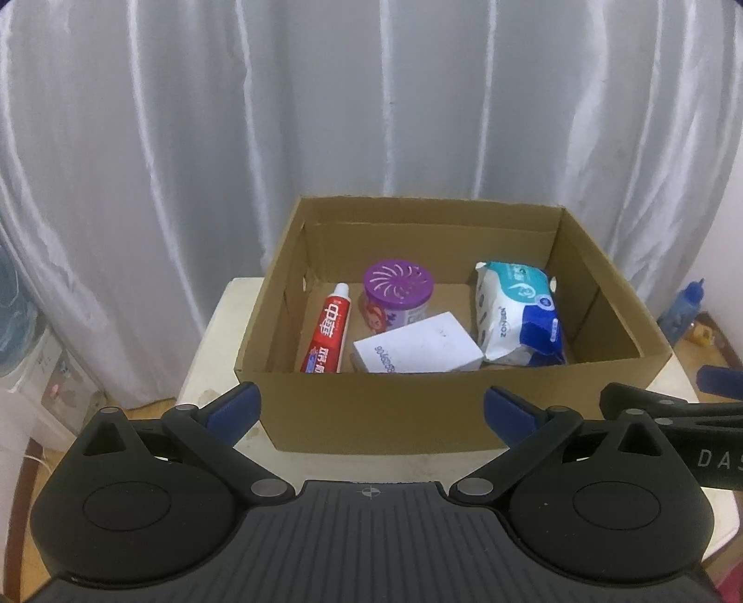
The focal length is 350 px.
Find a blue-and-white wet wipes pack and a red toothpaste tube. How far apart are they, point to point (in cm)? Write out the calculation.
Blue-and-white wet wipes pack: at (518, 318), depth ~ 30.9 cm
Red toothpaste tube: at (327, 336), depth ~ 32.0 cm
Difference across the image ~ 17.7 cm
Depth difference = 32.0 - 30.9 = 1.1 cm
Straight-line distance = sqrt(difference across the image**2 + depth difference**2) = sqrt(17.7**2 + 1.1**2) = 17.7 cm
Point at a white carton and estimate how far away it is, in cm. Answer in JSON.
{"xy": [417, 344], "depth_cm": 29.5}
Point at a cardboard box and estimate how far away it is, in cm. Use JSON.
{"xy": [371, 412], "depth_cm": 22.2}
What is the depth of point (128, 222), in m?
0.489
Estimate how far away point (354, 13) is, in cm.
36.0
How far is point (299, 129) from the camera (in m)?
0.477
